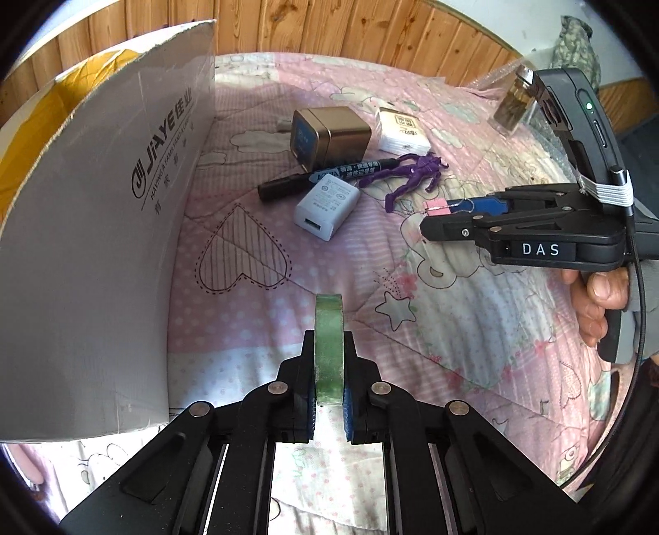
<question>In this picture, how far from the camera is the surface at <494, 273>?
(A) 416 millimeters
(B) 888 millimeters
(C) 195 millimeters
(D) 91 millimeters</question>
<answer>(C)</answer>
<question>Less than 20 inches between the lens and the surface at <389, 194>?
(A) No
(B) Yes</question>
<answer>(B)</answer>
